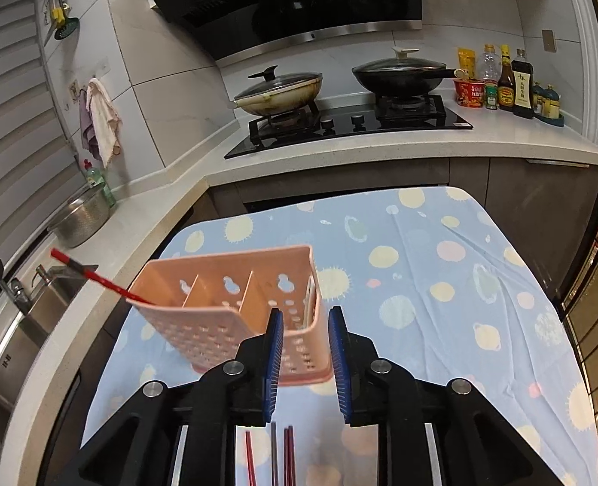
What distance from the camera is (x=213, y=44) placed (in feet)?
2.789

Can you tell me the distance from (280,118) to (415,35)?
693mm

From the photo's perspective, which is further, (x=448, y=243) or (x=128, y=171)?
(x=128, y=171)

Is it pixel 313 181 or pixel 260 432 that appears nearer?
pixel 260 432

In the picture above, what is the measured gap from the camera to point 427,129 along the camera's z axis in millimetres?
616

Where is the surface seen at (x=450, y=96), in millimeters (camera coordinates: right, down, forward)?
(645, -636, 880)

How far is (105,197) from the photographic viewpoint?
0.726 meters

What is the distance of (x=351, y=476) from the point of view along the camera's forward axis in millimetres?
171

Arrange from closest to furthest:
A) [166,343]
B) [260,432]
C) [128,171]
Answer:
[260,432], [166,343], [128,171]

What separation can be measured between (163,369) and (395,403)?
1.180 ft

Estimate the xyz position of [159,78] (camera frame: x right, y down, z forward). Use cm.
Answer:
(-47.4, -56.1, 68.6)

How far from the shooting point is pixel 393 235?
0.418 metres

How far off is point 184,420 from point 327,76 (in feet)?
3.992

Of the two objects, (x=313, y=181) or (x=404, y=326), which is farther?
(x=313, y=181)

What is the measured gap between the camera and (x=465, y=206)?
42.9 cm

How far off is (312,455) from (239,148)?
33.04 inches

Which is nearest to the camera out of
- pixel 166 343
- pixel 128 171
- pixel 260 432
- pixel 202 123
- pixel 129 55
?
pixel 260 432

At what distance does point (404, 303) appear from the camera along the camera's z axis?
12.31 inches

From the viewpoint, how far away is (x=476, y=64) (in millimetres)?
742

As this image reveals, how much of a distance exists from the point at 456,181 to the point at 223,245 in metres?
0.592

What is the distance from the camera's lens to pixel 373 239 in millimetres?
423

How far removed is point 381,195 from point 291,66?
86.9cm

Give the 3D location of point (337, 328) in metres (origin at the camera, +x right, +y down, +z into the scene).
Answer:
(0.015, 0.034, 0.101)
